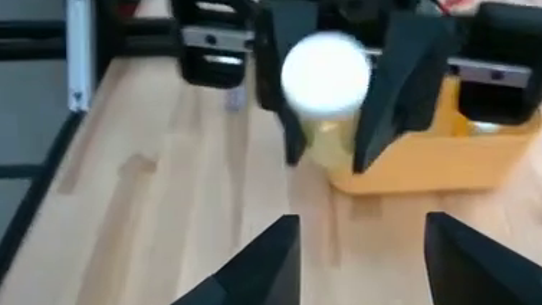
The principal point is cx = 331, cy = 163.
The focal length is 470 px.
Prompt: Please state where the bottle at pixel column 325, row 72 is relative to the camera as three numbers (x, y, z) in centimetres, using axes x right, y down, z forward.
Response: (-0.1, -2.4, 13.3)

